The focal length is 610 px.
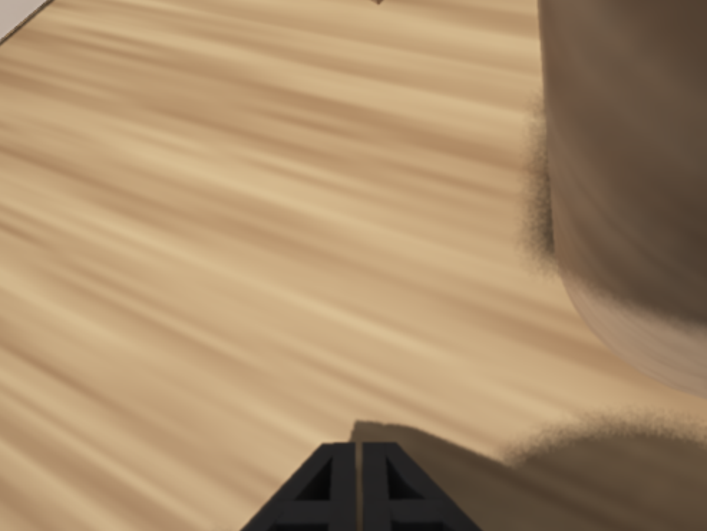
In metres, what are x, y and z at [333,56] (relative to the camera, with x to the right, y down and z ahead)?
(-0.004, -0.041, 0.118)

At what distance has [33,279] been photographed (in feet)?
0.414

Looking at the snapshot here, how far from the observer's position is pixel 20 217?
0.434ft

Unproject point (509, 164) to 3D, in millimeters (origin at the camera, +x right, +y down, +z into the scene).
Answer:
(26, -17, 100)

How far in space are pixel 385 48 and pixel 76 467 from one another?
0.310ft

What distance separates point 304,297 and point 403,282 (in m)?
0.018

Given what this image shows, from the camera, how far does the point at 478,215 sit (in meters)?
0.099

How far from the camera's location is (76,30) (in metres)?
0.145

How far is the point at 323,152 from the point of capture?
11.3cm

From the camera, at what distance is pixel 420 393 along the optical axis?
0.309ft

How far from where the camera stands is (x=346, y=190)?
4.28 inches

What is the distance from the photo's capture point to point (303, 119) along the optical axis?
11.6cm

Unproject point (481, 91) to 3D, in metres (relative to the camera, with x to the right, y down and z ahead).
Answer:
(0.022, -0.031, 0.106)

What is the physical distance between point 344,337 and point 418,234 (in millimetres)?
21

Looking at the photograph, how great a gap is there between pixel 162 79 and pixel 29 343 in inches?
2.38

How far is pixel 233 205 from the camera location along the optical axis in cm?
11.6
